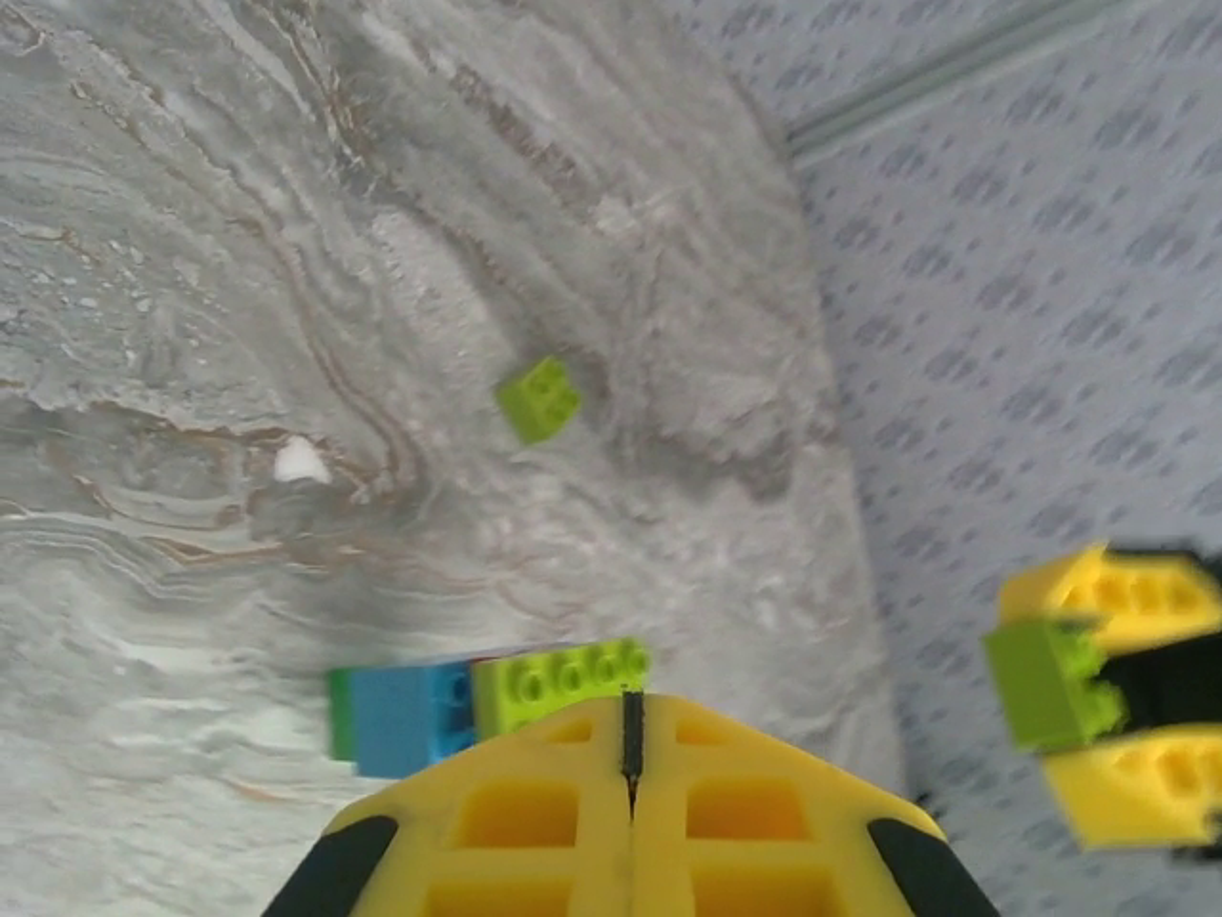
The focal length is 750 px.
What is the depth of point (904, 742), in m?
0.78
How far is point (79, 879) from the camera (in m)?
0.20
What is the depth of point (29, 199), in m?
0.22
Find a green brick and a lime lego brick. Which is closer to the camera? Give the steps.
Green brick: pixel (1045, 660), depth: about 19.8 cm
Lime lego brick: pixel (541, 400), depth: about 36.2 cm
Compare the depths: 19.8 < 36.2
Closer to the camera: green brick
